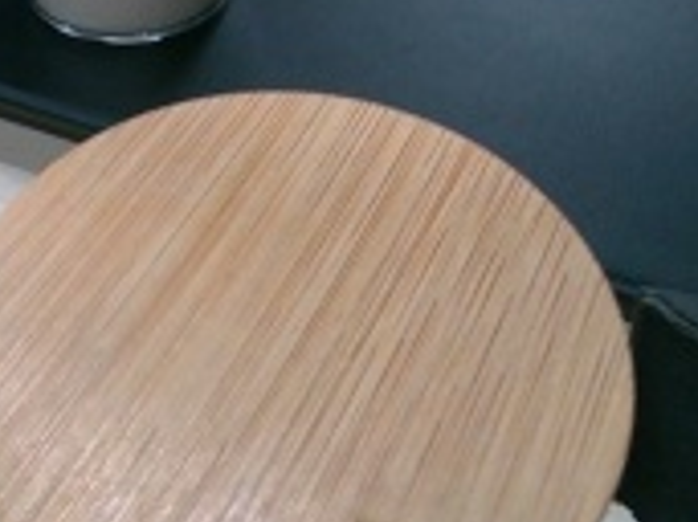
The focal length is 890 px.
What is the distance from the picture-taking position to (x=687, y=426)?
0.313 ft

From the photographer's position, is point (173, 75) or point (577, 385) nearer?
point (577, 385)

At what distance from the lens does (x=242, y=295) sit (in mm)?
93

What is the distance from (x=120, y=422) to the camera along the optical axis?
8.2 centimetres

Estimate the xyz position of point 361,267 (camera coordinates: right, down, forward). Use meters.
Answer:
(0.001, 0.001, 0.097)

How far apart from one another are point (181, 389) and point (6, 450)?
1.8 cm

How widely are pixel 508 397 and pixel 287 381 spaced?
21 millimetres

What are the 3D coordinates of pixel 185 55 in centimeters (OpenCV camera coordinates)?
(-5.3, -6.7, 28.3)

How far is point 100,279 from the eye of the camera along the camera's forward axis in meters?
0.093

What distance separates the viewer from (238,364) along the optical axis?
0.287ft

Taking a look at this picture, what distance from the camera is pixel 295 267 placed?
9.6 cm

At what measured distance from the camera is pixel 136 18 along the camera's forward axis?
280mm

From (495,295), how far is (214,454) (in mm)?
34

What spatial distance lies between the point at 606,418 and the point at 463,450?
0.047 ft

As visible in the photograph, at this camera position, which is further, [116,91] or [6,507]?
[116,91]

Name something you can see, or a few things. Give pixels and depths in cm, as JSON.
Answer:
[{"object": "round bamboo lid", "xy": [291, 369], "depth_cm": 8.8}]

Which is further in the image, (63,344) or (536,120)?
(536,120)

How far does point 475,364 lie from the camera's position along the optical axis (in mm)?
91
